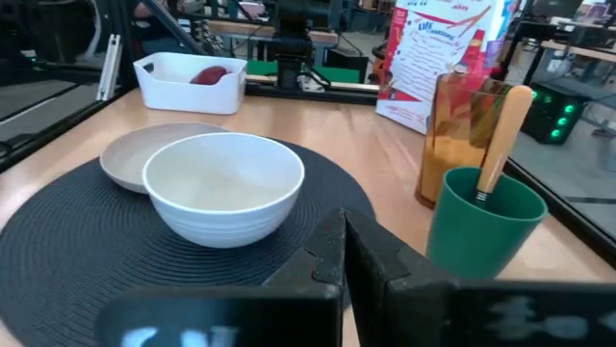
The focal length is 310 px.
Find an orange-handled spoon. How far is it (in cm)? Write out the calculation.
Location: (501, 130)
Edges: (477, 198), (523, 86)
Size in pixels = sqrt((523 - 477)^2 + (198 - 86)^2) = 121 px
Real size ≈ 10.4 cm
Distance from the camera = focal length * real size / size in pixels = 310 * 10.4 / 121 = 26.6 cm
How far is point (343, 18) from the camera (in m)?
0.56
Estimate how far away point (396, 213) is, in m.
0.39
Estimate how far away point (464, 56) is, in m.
0.52
